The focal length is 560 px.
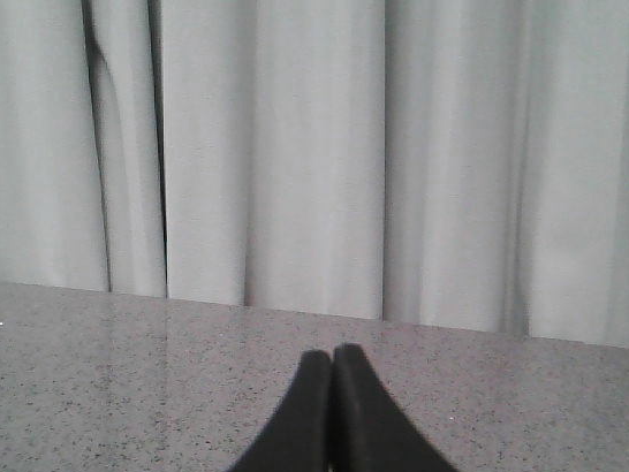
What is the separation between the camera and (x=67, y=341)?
568 mm

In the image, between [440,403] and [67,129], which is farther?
[67,129]

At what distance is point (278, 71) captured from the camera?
64.7 cm

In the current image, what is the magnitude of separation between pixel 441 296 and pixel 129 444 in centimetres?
37.1

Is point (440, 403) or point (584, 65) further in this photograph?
point (584, 65)

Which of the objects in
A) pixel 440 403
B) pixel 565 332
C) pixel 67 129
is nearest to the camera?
pixel 440 403

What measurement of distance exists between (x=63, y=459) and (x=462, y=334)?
0.410m

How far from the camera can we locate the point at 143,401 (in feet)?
1.515

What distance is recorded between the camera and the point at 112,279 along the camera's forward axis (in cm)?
72.1

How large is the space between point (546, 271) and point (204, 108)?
0.424 metres

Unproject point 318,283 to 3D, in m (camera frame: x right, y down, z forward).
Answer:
(0.005, 0.057, 0.672)

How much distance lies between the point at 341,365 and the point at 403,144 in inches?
21.62

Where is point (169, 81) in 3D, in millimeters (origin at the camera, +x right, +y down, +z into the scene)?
(-161, -173, 637)

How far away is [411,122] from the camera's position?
622mm

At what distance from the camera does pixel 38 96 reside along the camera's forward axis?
67.2 cm

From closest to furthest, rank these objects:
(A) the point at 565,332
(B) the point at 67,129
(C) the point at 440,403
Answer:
1. (C) the point at 440,403
2. (A) the point at 565,332
3. (B) the point at 67,129

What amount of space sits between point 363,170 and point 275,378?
0.248 metres

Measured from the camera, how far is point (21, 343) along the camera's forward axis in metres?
0.557

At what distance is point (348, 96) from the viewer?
24.01 inches

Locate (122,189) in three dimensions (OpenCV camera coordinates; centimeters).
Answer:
(-23.1, -5.6, 69.2)

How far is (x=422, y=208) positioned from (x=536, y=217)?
0.411 feet

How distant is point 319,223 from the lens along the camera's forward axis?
0.658 metres

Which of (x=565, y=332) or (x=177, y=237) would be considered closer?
(x=565, y=332)
